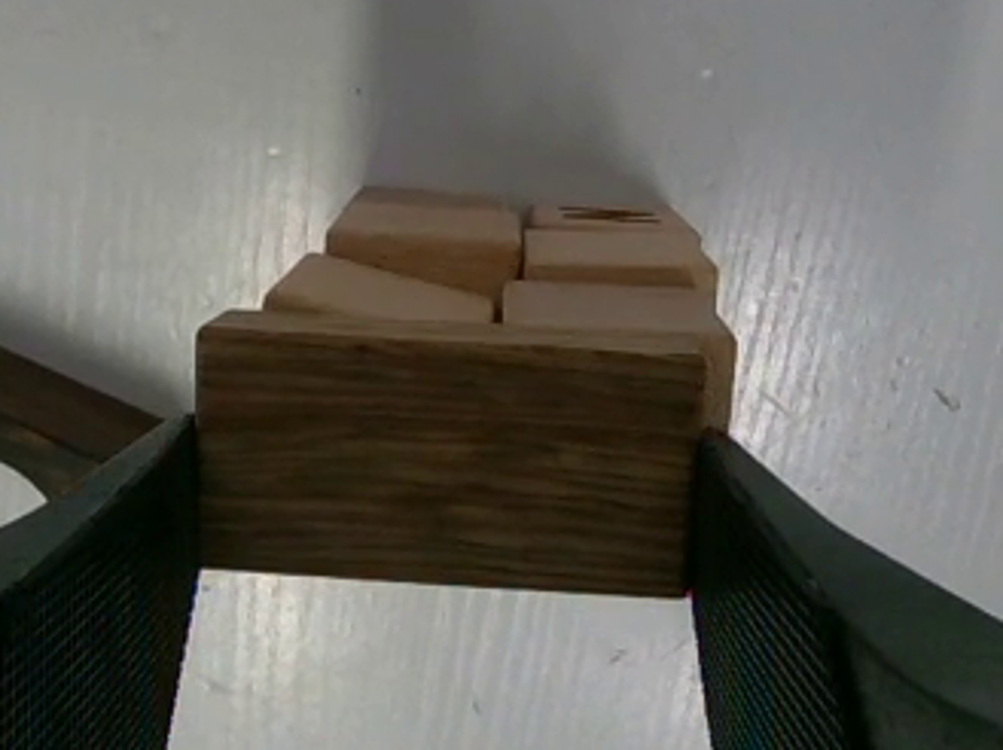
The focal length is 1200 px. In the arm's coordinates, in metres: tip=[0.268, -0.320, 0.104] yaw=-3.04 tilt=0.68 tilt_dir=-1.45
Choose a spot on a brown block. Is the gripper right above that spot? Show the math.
Brown block: at (324, 288)
Where the gripper would land: (445, 445)
Offset right in the picture ≈ -0.017 m
Offset up in the picture ≈ 0.016 m
Picture right, in the arm's axes = (cos(yaw), sin(yaw)) = (cos(-3.04), sin(-3.04)) = (-0.995, -0.101)
Picture up, in the arm's axes = (-sin(yaw), cos(yaw)) = (0.101, -0.995)
Move = offset right × picture right + offset up × picture up = -0.017 × (-0.995, -0.101) + 0.016 × (0.101, -0.995) = (0.019, -0.014) m
Target = tip + move = (0.268, -0.320) + (0.019, -0.014) = (0.287, -0.334) m
Length of the move = √(0.019² + (-0.014)²) = 0.024 m
Lined up (within 0.02 m)? 0.024 ≥ 0.02, so no
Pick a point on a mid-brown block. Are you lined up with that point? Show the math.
Mid-brown block: at (370, 449)
Where the gripper would land: (445, 445)
Offset right in the picture ≈ -0.008 m
Offset up in the picture ≈ 0.002 m
Picture right, in the arm's axes = (cos(yaw), sin(yaw)) = (cos(-3.04), sin(-3.04)) = (-0.995, -0.101)
Picture up, in the arm's axes = (-sin(yaw), cos(yaw)) = (0.101, -0.995)
Move = offset right × picture right + offset up × picture up = -0.008 × (-0.995, -0.101) + 0.002 × (0.101, -0.995) = (0.008, -0.001) m
Target = tip + move = (0.268, -0.320) + (0.008, -0.001) = (0.276, -0.321) m
Length of the move = √(0.008² + (-0.001)²) = 0.008 m
Lined up (within 0.02 m)? 0.008 < 0.02, so yes
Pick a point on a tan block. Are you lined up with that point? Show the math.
Tan block: at (580, 257)
Where the gripper would land: (445, 445)
Offset right in the picture ≈ 0.019 m
Offset up in the picture ≈ 0.017 m
Picture right, in the arm's axes = (cos(yaw), sin(yaw)) = (cos(-3.04), sin(-3.04)) = (-0.995, -0.101)
Picture up, in the arm's axes = (-sin(yaw), cos(yaw)) = (0.101, -0.995)
Move = offset right × picture right + offset up × picture up = 0.019 × (-0.995, -0.101) + 0.017 × (0.101, -0.995) = (-0.017, -0.019) m
Target = tip + move = (0.268, -0.320) + (-0.017, -0.019) = (0.251, -0.339) m
Length of the move = √((-0.017)² + (-0.019)²) = 0.025 m
Lined up (within 0.02 m)? 0.025 ≥ 0.02, so no
